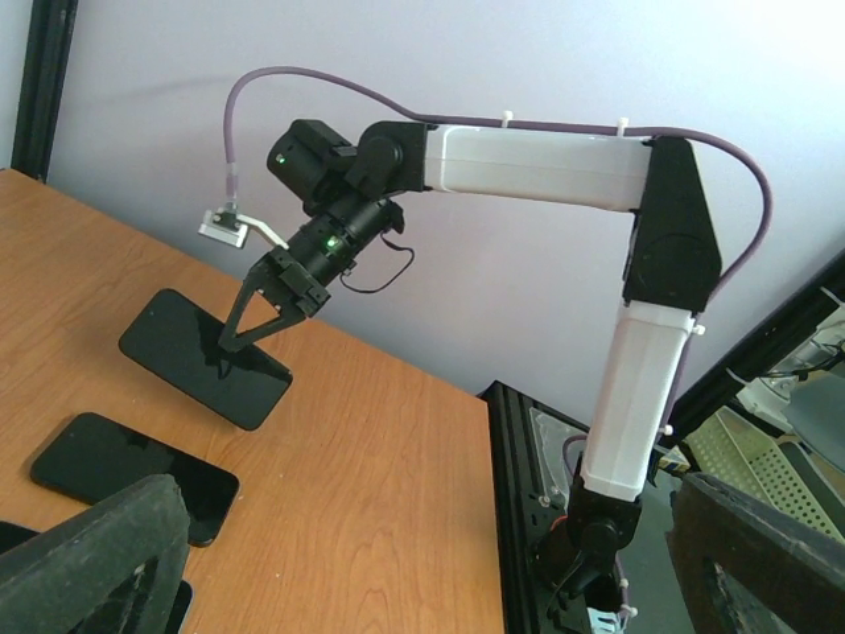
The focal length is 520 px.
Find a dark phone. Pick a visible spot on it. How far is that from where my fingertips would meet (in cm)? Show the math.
Where the fingertips would meet: pixel (425, 507), depth ≈ 9.5 cm
Dark phone: pixel (172, 340), depth ≈ 46.1 cm
Ahead = object depth - fingertip depth = 46.1 - 9.5 = 36.6 cm
Right of the fingertips ≈ -22.2 cm
Down from the fingertips ≈ -1.5 cm
Total distance = sqrt(ahead^2 + right^2 + down^2) = sqrt(36.6^2 + (-22.2)^2 + (-1.5)^2) = 42.8 cm
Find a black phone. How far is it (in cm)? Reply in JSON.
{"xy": [98, 456], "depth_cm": 41.2}
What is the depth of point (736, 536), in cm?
7.5
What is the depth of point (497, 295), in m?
0.75
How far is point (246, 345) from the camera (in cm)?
48.2
